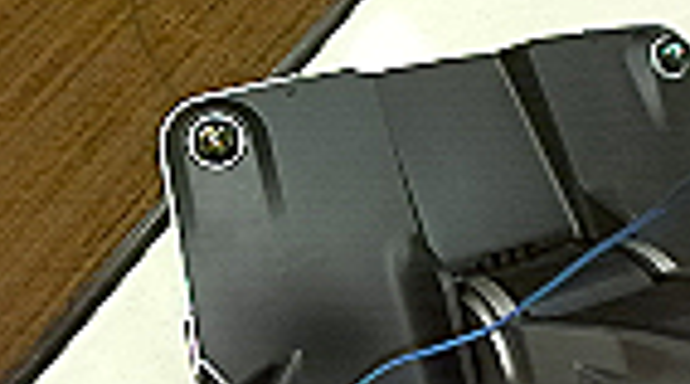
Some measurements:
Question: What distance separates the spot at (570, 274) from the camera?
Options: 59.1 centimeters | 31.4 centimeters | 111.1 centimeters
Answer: 31.4 centimeters

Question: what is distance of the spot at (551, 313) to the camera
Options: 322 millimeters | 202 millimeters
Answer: 322 millimeters

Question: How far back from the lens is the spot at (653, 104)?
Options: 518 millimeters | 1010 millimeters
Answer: 518 millimeters

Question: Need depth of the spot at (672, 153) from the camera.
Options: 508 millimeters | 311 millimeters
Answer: 508 millimeters

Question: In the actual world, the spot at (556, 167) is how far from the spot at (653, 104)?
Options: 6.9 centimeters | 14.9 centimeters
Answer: 14.9 centimeters

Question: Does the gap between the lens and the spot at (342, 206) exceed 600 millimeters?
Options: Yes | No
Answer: No

